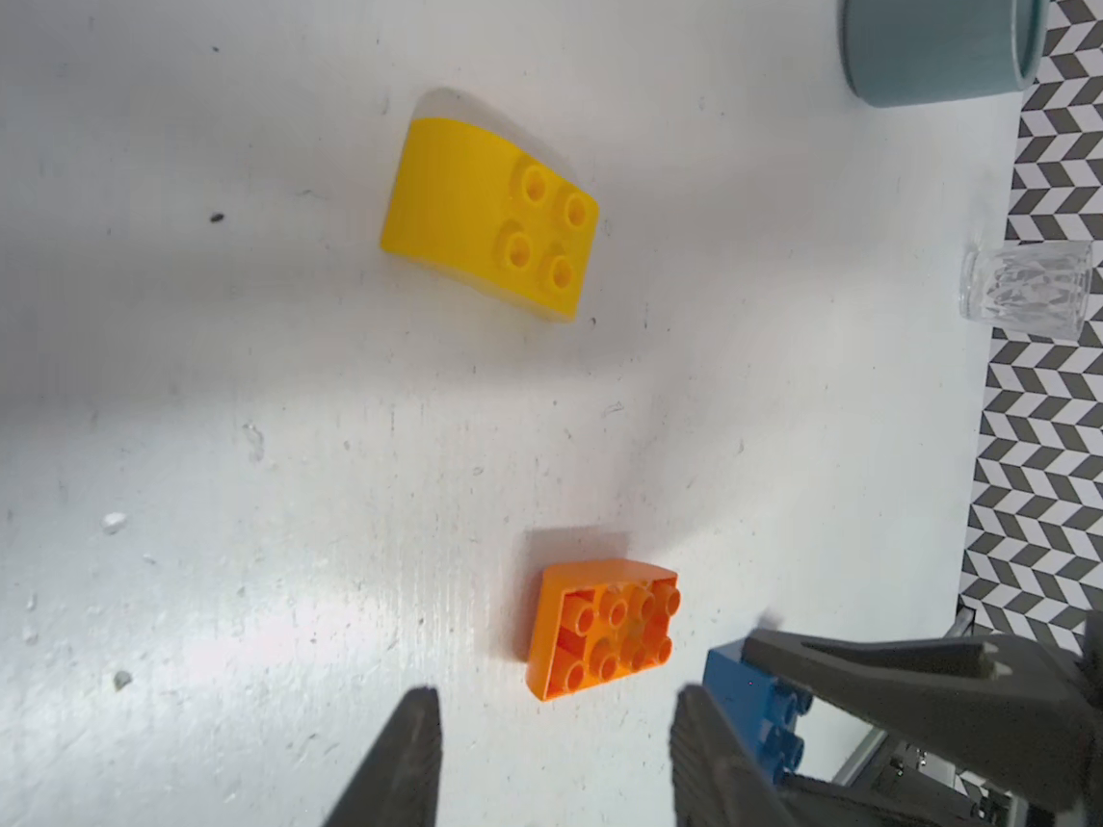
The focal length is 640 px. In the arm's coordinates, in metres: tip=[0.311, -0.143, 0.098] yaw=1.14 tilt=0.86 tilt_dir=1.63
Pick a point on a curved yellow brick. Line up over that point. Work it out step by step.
Curved yellow brick: at (487, 204)
Spot straight below the gripper: (274, 536)
Gap right in the image ≈ 0.049 m
Gap up in the image ≈ 0.072 m
Image right, in the arm's axes = (cos(yaw), sin(yaw)) = (cos(1.14), sin(1.14)) = (0.418, 0.909)
Image up, in the arm's axes = (-sin(yaw), cos(yaw)) = (-0.909, 0.418)
Move = gap right × image right + gap up × image up = 0.049 × (0.418, 0.909) + 0.072 × (-0.909, 0.418) = (-0.045, 0.075) m
Goal = tip + move = (0.311, -0.143) + (-0.045, 0.075) = (0.266, -0.068) m
Distance to move = √((-0.045)² + 0.075²) = 0.087 m
Lined up before moving (within 0.02 m)? 0.087 ≥ 0.02, so no
